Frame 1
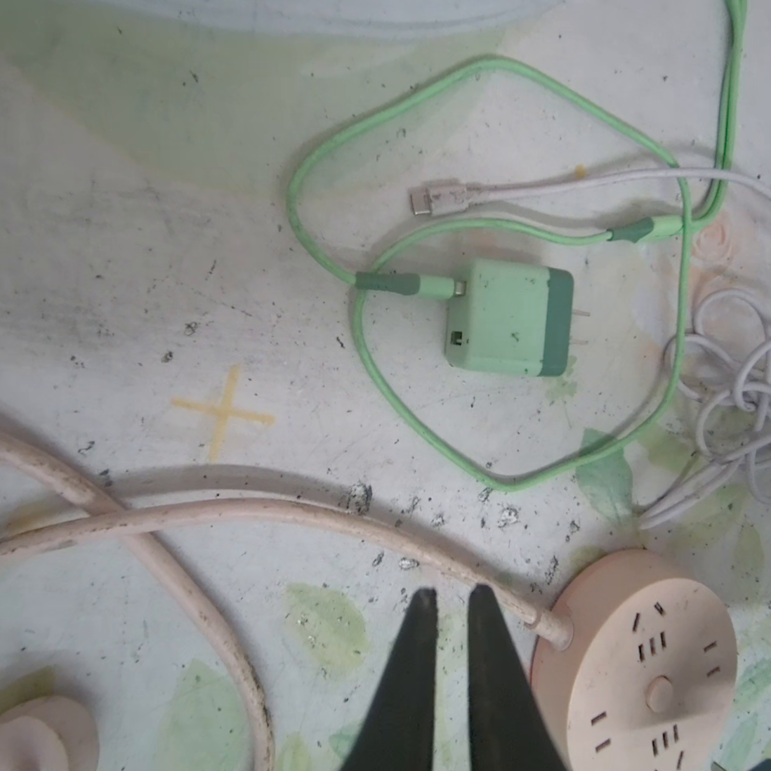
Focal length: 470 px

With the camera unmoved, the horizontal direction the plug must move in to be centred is left.
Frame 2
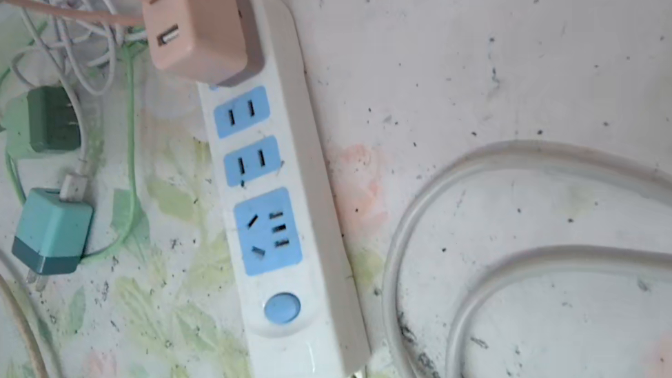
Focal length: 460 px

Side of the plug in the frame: left.
